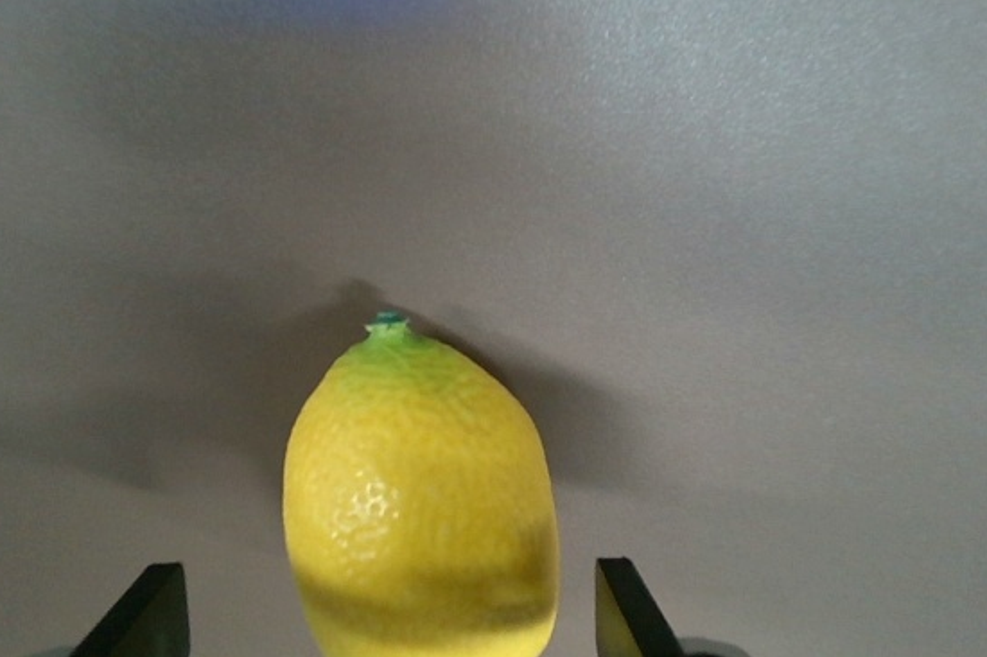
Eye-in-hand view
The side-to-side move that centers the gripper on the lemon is 0.7cm to the right.
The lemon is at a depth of 12.7cm.
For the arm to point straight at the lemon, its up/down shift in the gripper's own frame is 2.6cm up.
